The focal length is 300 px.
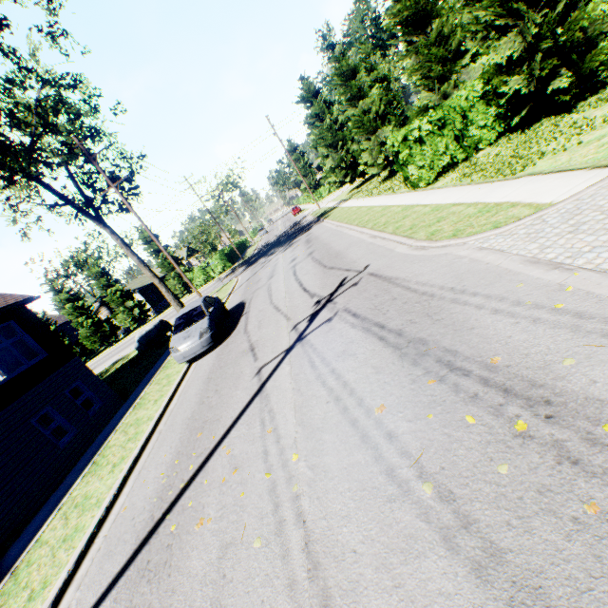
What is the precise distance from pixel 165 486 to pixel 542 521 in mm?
5777

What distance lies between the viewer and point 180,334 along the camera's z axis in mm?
11938

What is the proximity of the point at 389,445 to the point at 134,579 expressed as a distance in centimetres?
399

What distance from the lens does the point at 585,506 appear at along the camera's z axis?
2.24 meters

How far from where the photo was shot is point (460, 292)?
18.0ft

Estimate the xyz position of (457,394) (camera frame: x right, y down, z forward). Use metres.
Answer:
(1.86, 1.10, 3.69)

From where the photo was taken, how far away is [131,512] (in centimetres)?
559

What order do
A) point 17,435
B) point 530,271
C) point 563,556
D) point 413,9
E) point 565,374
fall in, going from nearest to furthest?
point 563,556 < point 565,374 < point 530,271 < point 17,435 < point 413,9

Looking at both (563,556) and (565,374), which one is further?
(565,374)

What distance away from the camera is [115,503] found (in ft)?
20.4

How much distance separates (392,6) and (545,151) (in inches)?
666

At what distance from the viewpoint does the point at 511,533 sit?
2352 mm

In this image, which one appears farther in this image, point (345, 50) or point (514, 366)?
point (345, 50)

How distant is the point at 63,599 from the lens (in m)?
4.66

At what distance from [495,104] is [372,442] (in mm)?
14593

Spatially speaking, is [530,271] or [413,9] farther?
[413,9]

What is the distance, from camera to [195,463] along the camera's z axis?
5.75 metres

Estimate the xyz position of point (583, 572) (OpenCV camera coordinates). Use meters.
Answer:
(1.83, 1.76, 1.99)

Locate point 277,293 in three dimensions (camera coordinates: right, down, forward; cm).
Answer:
(-117, -49, 1357)

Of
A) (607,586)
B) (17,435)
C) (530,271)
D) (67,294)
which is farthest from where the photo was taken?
(67,294)

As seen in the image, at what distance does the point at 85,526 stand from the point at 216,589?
4257mm

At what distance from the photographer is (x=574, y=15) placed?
32.4 feet

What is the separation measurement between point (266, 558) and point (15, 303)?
657 inches
